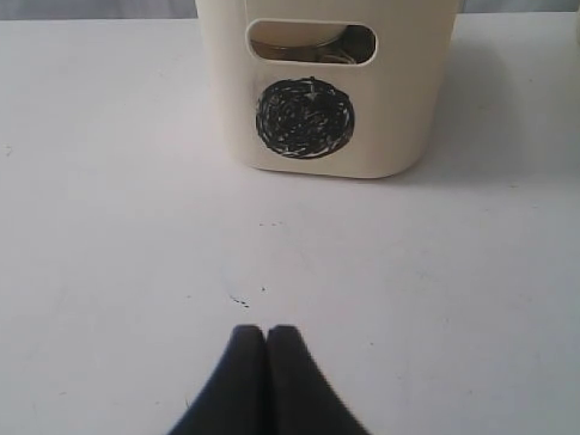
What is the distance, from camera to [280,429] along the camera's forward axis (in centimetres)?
8.2

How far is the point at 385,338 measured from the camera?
0.31m

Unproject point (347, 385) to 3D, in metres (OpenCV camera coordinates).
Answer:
(0.028, 0.082, 0.290)

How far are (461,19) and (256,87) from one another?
373 millimetres

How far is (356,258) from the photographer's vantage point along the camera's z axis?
36.1cm

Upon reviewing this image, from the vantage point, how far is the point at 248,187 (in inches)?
16.61

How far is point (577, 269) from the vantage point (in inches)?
13.89

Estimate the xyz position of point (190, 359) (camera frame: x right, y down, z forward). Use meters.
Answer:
(-0.051, 0.073, 0.303)

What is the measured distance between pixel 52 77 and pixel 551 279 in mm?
476

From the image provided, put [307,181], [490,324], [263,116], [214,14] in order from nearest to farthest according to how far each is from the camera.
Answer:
1. [490,324]
2. [214,14]
3. [263,116]
4. [307,181]

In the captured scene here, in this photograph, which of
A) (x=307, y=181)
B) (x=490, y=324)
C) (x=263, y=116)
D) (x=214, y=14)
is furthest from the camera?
(x=307, y=181)

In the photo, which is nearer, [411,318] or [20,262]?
[411,318]

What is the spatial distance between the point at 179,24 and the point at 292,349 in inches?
24.78

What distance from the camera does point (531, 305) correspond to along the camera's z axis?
1.087 ft

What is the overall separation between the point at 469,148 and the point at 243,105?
7.04 inches

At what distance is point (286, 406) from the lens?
3.38 inches

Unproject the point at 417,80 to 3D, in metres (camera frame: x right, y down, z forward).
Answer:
(0.079, -0.085, 0.371)

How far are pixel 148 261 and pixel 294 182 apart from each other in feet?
0.40

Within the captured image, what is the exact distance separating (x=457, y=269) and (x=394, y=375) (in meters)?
0.09

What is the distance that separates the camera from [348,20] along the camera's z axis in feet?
1.11

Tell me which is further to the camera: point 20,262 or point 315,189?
point 315,189

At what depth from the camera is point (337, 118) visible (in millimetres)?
386

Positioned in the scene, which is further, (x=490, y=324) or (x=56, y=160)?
(x=56, y=160)
